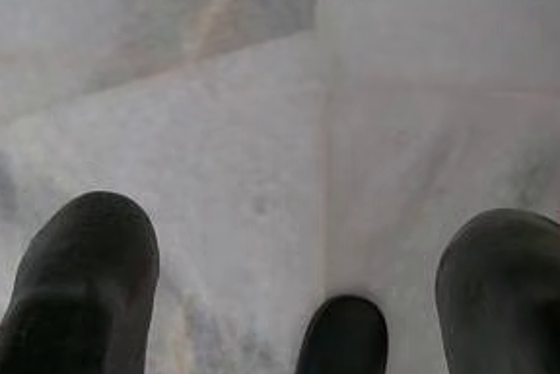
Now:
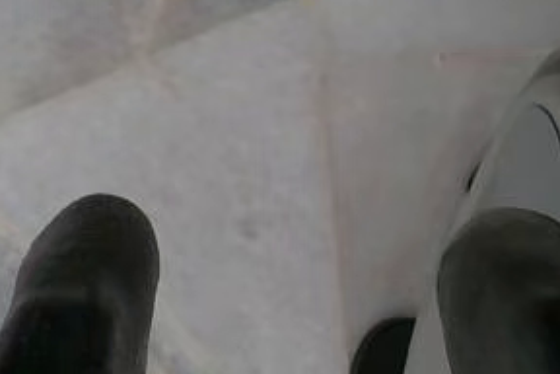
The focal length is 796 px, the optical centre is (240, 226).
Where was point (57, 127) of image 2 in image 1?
[117, 110]
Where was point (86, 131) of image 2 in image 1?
[140, 115]
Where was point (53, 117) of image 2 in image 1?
[115, 102]
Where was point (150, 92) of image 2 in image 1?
[194, 90]
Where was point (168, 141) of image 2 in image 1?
[203, 130]
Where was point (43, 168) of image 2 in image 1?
[103, 141]
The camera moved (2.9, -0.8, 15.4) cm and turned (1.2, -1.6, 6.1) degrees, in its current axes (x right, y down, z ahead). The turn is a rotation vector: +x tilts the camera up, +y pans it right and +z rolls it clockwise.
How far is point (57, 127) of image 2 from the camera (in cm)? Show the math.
In image 1: (117, 110)
Lens distortion: small
Corrected for the turn = (117, 110) rotated by (-1.2, 1.6, -6.1) degrees = (129, 140)
Disparity in x = 129 - 57 = 72 px
Pixels from centre = 129 - 240 = -111 px
Depth = (focal length × move right - pixels from centre × move ahead) / disparity = (796 × 2.9 - (-111) × 15.4) / 72 = (2308.4 - (-1709.4)) / 72 = 4017.8 / 72 = 55.8 cm
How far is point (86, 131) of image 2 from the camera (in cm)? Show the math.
In image 1: (140, 115)
Lens distortion: small
Corrected for the turn = (140, 115) rotated by (-1.2, 1.6, -6.1) degrees = (152, 142)
Disparity in x = 152 - 86 = 66 px
Pixels from centre = 152 - 240 = -88 px
Depth = (focal length × move right - pixels from centre × move ahead) / disparity = (796 × 2.9 - (-88) × 15.4) / 66 = (2308.4 - (-1355.2)) / 66 = 3663.6 / 66 = 55.5 cm
